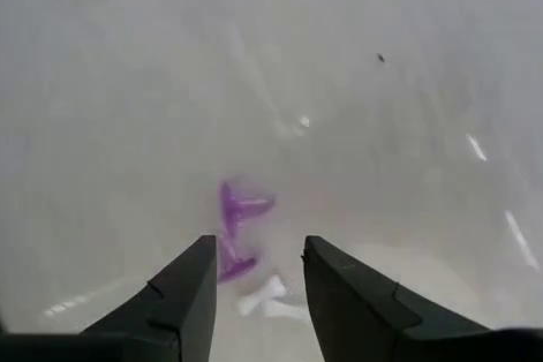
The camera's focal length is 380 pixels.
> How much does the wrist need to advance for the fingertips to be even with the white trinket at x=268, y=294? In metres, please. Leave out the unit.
0.044
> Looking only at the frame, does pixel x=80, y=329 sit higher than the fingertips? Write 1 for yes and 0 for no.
0
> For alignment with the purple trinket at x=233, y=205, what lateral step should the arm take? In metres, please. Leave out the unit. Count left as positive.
0.011
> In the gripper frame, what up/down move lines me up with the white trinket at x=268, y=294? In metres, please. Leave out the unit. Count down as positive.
0.045
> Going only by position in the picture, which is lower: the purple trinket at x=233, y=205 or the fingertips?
the fingertips
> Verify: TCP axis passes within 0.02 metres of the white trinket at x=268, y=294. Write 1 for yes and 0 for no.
0
